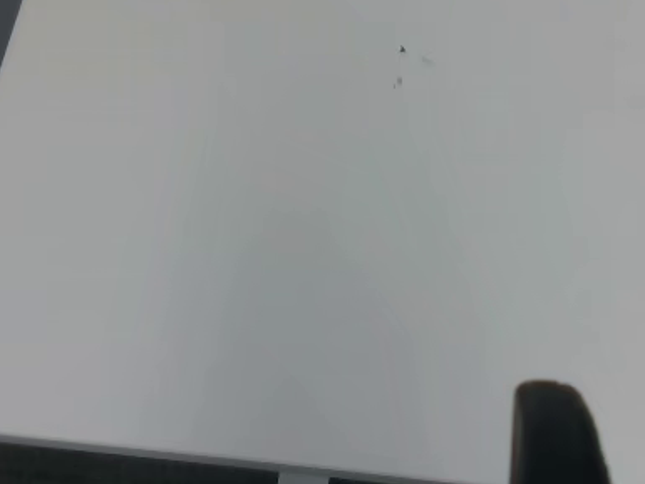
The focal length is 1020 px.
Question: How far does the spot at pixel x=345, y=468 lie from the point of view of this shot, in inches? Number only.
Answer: 18

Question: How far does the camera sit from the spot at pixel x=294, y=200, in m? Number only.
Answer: 0.52

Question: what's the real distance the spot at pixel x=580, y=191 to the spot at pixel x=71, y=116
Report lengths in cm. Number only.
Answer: 27

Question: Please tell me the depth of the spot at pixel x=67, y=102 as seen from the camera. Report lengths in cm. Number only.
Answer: 56

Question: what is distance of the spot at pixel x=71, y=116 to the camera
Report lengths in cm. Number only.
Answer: 55

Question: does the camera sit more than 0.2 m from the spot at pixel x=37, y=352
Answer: Yes.

